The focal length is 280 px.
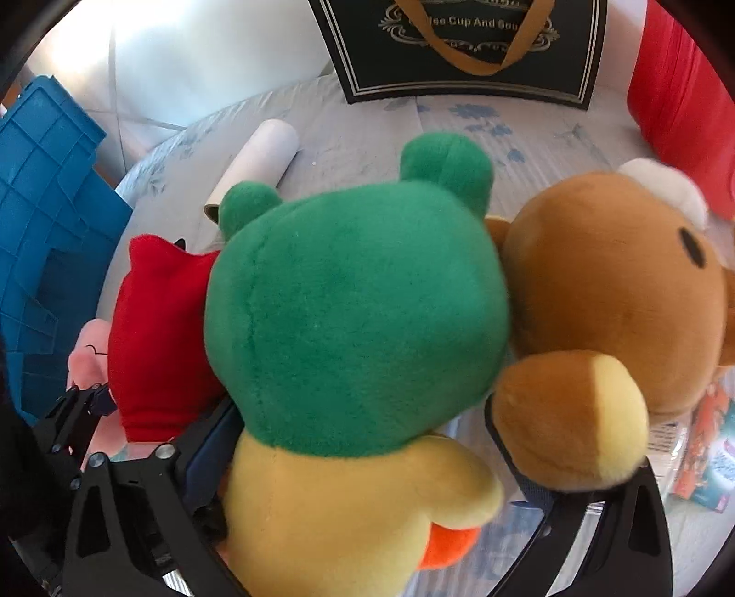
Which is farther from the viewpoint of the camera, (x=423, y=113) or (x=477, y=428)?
(x=423, y=113)

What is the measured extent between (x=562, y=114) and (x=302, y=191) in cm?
27.1

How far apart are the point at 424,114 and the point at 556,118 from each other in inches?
5.31

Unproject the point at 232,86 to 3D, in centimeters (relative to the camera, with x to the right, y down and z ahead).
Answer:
(-22.4, -36.5, 31.6)

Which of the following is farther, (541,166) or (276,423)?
(541,166)

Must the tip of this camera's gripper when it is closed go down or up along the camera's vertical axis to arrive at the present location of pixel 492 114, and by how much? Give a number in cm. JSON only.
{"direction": "up", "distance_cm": 21.6}

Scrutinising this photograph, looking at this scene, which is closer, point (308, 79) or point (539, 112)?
point (539, 112)

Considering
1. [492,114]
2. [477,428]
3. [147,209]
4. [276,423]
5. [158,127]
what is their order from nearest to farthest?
[276,423]
[477,428]
[492,114]
[147,209]
[158,127]

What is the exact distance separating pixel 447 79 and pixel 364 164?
0.461 feet

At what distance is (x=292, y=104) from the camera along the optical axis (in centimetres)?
27.9

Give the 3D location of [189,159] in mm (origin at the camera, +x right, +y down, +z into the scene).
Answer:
(-256, -214, 304)

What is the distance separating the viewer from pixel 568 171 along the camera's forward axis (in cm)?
15.9

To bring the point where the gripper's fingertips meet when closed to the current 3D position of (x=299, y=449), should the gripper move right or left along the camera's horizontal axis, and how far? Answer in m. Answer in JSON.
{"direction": "left", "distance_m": 0.020}

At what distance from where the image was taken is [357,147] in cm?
21.3

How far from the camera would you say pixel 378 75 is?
0.21 m

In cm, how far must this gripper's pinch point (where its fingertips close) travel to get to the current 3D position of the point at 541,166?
19.8

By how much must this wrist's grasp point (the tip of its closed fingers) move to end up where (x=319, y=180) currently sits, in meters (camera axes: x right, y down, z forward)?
(-0.039, -0.138, 0.078)

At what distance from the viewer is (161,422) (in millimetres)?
92

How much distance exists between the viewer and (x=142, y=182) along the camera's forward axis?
0.34 m

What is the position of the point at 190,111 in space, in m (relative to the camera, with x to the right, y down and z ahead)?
(-0.328, -0.364, 0.349)

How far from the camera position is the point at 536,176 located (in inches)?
6.44

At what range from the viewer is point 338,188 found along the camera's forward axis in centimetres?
19.8

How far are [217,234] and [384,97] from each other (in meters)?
0.22

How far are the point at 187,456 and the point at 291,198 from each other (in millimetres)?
196

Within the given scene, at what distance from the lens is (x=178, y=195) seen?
0.886ft

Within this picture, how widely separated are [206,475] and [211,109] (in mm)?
552

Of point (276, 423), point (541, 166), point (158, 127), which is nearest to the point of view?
point (276, 423)
